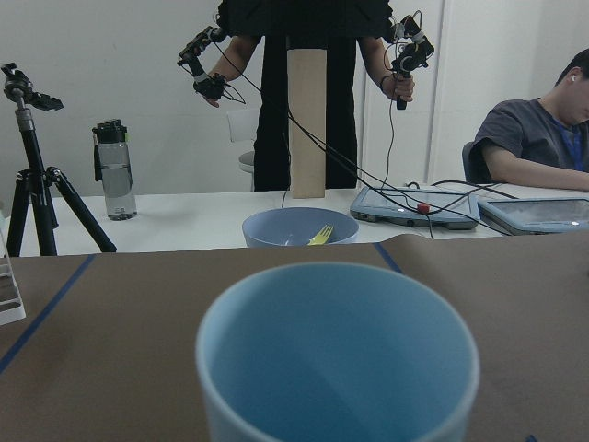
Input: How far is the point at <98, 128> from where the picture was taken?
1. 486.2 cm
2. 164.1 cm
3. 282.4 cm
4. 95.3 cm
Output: 4. 95.3 cm
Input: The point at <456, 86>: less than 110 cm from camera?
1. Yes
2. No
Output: 2. No
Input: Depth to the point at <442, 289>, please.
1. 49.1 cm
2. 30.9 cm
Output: 1. 49.1 cm
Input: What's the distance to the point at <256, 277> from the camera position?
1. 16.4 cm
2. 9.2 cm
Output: 1. 16.4 cm
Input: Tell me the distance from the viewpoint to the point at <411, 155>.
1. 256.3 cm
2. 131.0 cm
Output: 1. 256.3 cm
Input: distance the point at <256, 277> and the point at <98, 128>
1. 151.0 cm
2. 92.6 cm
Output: 2. 92.6 cm
